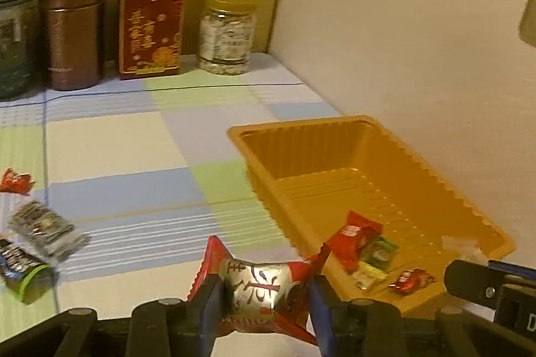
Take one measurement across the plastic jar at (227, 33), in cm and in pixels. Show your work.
Real size ≈ 9.7 cm
Edge pixels: (199, 30), (253, 36)
Size in the image = sqrt((253 - 199)^2 + (36 - 30)^2) = 54 px
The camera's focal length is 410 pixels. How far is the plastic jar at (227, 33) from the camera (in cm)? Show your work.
Depth = focal length * real size / size in the image = 410 * 9.7 / 54 = 73.6 cm
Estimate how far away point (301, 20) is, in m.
0.735
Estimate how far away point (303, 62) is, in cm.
75.2
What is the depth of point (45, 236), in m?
0.337
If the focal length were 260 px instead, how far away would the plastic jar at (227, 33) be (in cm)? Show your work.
Depth = focal length * real size / size in the image = 260 * 9.7 / 54 = 46.7 cm
